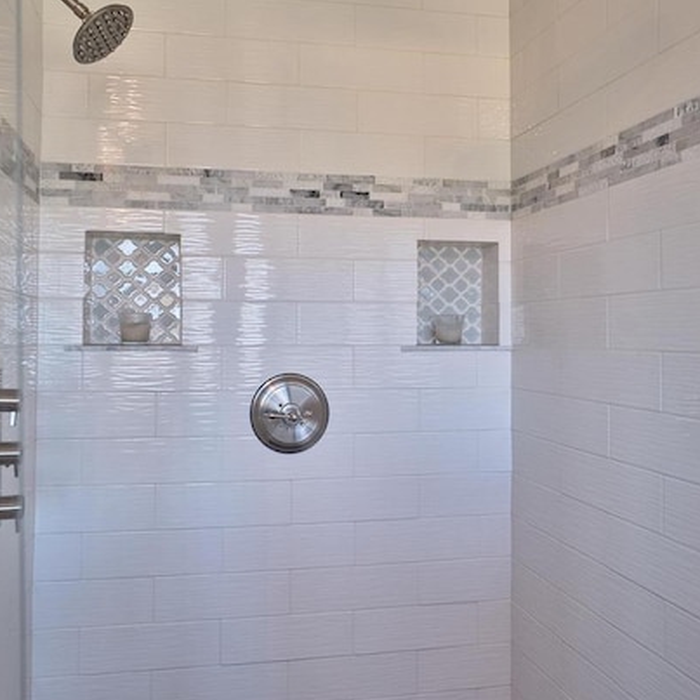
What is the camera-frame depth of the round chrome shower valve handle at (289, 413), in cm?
161.4
